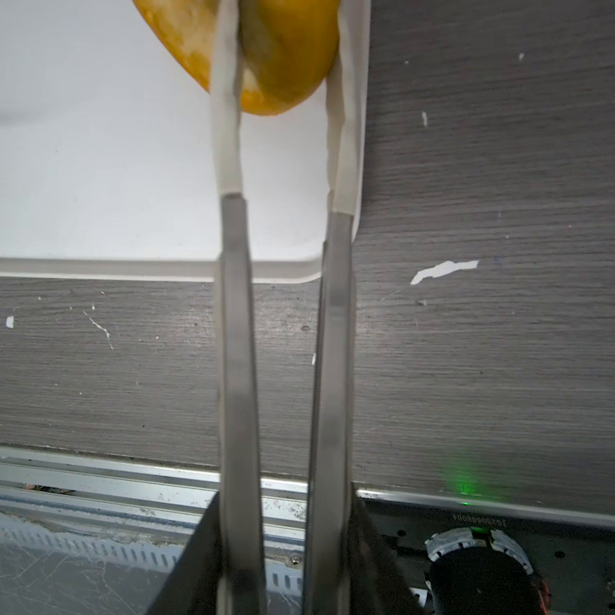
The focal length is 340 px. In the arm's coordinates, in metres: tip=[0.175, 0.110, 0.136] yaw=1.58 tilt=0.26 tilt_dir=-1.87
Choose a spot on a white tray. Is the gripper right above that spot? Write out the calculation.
White tray: at (36, 116)
Going straight down, the gripper lands at: (334, 317)
Offset right in the picture ≈ -0.175 m
Offset up in the picture ≈ 0.105 m
Picture right, in the arm's axes = (cos(yaw), sin(yaw)) = (cos(1.58), sin(1.58)) = (-0.009, 1.000)
Picture up, in the arm's axes = (-sin(yaw), cos(yaw)) = (-1.000, -0.009)
Move = offset right × picture right + offset up × picture up = -0.175 × (-0.009, 1.000) + 0.105 × (-1.000, -0.009) = (-0.103, -0.176) m
Target = tip + move = (0.175, 0.110) + (-0.103, -0.176) = (0.072, -0.066) m
Distance to move = √((-0.103)² + (-0.176)²) = 0.204 m
Lined up (within 0.02 m)? 0.204 ≥ 0.02, so no
